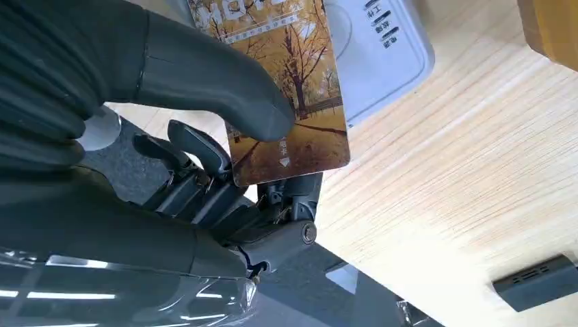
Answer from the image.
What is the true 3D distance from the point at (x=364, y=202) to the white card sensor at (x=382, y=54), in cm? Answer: approx. 12.3 centimetres
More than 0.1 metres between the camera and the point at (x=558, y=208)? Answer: yes
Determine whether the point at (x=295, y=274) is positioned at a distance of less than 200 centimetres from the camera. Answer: yes
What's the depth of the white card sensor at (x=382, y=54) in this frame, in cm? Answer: approx. 14.0 centimetres
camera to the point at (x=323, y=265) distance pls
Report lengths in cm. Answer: approx. 153.8 centimetres
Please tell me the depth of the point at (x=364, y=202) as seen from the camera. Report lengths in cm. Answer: approx. 23.1 centimetres
